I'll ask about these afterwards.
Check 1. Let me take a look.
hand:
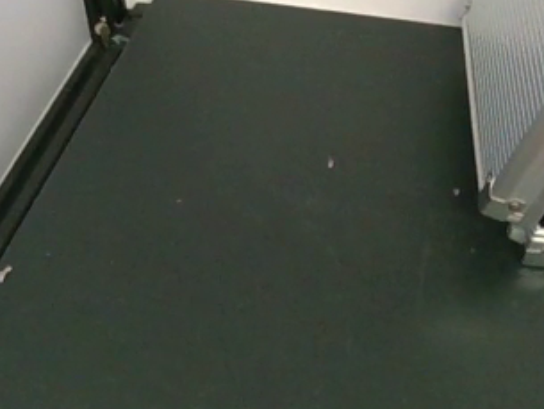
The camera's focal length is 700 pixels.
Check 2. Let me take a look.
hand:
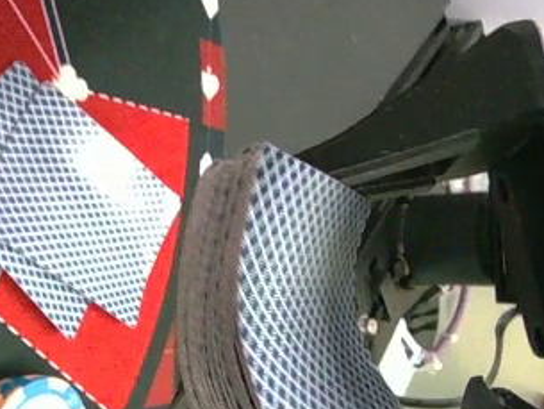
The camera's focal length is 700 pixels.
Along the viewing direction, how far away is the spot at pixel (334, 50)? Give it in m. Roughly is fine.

0.45

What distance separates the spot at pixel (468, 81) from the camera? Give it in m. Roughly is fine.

0.14

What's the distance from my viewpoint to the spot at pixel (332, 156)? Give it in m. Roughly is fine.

0.16

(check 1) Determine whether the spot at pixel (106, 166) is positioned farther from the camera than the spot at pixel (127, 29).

Nope

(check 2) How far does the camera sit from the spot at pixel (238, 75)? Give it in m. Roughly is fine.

0.36

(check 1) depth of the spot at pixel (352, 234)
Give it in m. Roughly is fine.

0.45

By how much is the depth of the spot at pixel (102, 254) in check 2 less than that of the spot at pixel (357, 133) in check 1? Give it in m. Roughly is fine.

0.24

